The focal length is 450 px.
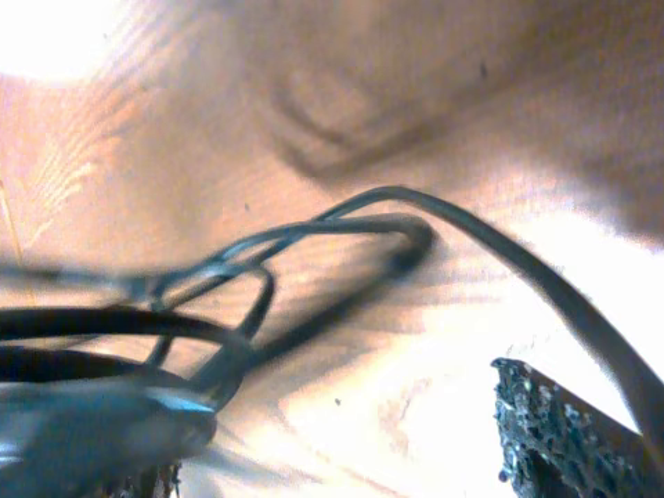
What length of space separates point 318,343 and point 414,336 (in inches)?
2.47

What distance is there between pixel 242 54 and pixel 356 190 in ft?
0.325

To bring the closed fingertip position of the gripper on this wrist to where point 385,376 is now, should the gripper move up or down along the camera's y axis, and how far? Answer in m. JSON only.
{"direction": "down", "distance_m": 0.023}

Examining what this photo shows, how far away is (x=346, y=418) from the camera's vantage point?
0.228m

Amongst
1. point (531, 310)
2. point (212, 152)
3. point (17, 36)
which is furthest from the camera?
point (17, 36)

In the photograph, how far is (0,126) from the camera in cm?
68.8

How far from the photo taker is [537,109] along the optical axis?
133mm

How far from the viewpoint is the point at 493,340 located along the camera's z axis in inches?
6.28

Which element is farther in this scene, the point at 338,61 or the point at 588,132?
the point at 338,61

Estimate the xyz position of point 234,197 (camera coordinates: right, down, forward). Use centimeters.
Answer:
(-5.6, -3.0, 25.8)

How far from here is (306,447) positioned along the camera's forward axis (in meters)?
0.260

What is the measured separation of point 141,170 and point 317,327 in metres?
0.206

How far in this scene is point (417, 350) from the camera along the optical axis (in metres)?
0.186

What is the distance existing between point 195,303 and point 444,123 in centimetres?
23.3

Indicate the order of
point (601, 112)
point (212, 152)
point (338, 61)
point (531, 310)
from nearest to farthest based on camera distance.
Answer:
point (601, 112) < point (531, 310) < point (338, 61) < point (212, 152)

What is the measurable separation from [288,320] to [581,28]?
7.24 inches

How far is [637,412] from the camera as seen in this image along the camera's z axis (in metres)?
0.131

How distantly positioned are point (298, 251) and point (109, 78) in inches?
9.57

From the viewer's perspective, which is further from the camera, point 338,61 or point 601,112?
point 338,61

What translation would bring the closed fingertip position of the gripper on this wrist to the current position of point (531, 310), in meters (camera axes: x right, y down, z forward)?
(0.066, -0.014, 0.052)

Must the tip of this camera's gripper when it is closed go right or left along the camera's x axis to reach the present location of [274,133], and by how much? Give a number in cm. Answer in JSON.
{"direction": "left", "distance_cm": 2.8}

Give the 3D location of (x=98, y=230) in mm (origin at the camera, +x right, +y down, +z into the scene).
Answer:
(-234, -19, 448)

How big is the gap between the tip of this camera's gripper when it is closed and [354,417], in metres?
0.138

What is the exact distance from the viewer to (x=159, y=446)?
83 mm

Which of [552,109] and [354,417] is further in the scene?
[354,417]

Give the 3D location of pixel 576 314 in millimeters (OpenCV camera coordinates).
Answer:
(75, 20, 137)

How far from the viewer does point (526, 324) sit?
149 mm
